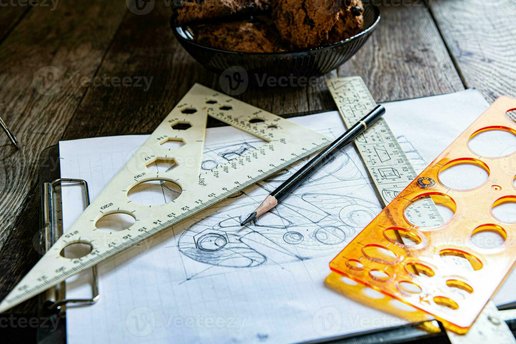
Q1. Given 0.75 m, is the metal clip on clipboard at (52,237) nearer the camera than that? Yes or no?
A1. yes

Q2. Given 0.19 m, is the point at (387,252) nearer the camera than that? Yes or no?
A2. no

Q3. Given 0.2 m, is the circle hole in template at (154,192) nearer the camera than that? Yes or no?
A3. no

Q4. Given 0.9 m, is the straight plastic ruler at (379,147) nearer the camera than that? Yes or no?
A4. yes

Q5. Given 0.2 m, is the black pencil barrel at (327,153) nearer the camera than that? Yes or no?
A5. no

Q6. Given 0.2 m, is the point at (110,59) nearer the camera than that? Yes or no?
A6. no

